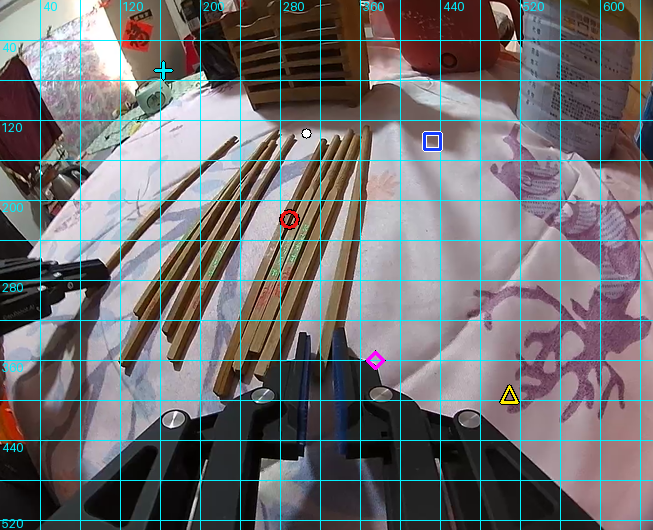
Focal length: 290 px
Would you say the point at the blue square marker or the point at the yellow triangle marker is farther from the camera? the point at the blue square marker
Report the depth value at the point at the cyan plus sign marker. 204.6 cm
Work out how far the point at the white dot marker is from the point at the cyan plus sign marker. 304.4 cm
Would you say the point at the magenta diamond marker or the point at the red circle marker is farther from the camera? the point at the red circle marker
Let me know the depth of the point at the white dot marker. 25.2 cm
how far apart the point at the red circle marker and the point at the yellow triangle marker 15.8 cm
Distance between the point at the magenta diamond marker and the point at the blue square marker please 18.3 cm
